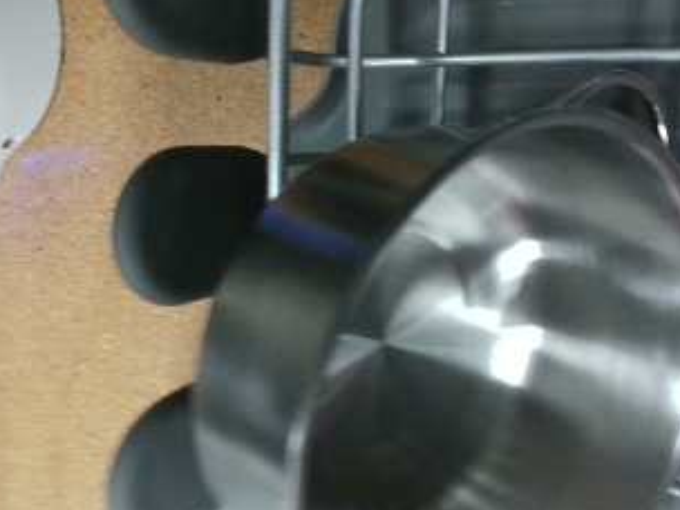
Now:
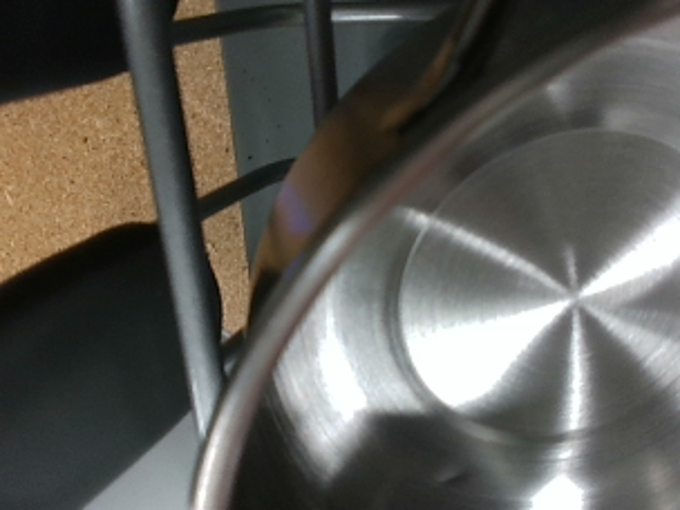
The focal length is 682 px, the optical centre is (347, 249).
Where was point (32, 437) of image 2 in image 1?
[182, 476]
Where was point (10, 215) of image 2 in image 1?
[103, 358]
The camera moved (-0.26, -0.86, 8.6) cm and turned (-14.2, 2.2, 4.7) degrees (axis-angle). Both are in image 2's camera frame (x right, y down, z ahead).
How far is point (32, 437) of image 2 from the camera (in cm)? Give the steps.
Match in image 1: (182, 476)
Lens distortion: small
Without the rotation = (182, 476) rotated by (14.2, -2.2, -4.7) degrees = (175, 314)
Shift in x = 175 - 32 = 143 px
Pixels from centre = 175 - 347 = -172 px
Depth = (focal length × move right - pixels from centre × move ahead) / shift = (682 × (-0.26) - (-172) × 8.6) / 143 = (-177.32 - (-1479.2)) / 143 = 1301.88 / 143 = 9.1 cm
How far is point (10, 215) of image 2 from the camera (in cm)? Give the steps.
Match in image 1: (103, 358)
Lens distortion: small
Without the rotation = (103, 358) rotated by (14.2, -2.2, -4.7) degrees = (79, 209)
Shift in x = 79 - 10 = 69 px
Pixels from centre = 79 - 347 = -268 px
Depth = (focal length × move right - pixels from centre × move ahead) / shift = (682 × (-0.26) - (-268) × 8.6) / 69 = (-177.32 - (-2304.8)) / 69 = 2127.48 / 69 = 30.8 cm
